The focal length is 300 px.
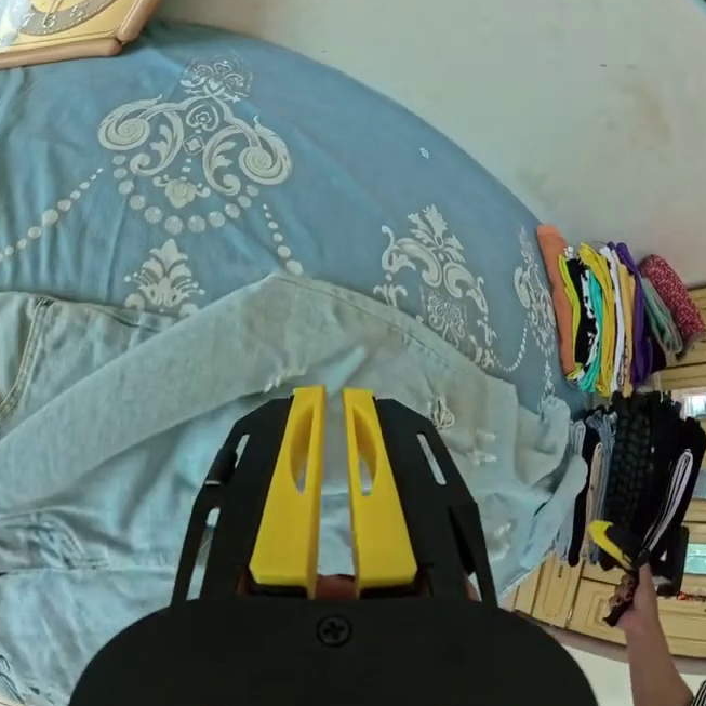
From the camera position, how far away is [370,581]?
0.054 m

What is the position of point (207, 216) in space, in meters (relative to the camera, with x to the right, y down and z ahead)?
(-0.121, -0.120, 0.231)

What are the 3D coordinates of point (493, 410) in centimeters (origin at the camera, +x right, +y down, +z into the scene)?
(19.5, 7.4, 39.0)

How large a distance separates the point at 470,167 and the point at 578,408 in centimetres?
59.0

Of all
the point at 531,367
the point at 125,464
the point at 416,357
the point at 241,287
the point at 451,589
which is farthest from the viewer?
the point at 531,367

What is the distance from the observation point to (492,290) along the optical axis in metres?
0.457

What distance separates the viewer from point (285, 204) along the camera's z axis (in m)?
0.276

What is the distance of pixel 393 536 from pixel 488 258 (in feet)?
1.638

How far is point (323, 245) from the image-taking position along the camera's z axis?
0.291m

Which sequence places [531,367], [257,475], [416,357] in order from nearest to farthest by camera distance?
[257,475], [416,357], [531,367]

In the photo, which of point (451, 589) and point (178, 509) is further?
point (178, 509)

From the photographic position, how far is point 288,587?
0.173ft

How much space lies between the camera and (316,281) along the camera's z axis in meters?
0.266

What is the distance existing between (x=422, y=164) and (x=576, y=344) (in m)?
0.477

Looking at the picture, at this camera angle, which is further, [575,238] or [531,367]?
[575,238]

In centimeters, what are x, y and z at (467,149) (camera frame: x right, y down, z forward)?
(23.2, -41.5, 52.4)

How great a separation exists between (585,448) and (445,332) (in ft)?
1.523

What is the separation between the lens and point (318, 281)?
26.7 centimetres

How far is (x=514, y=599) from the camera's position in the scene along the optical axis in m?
1.136

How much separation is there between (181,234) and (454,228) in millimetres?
367

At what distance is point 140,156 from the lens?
0.203 m

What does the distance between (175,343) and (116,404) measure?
58 millimetres

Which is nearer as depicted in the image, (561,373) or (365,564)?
(365,564)
